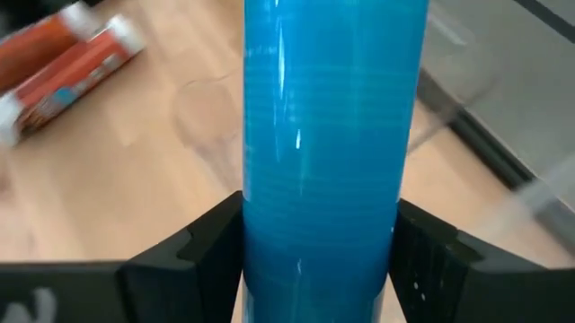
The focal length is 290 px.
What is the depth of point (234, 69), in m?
0.39
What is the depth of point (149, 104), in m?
0.38
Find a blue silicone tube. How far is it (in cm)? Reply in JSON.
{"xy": [332, 54], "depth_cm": 6.3}
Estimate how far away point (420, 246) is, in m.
0.08
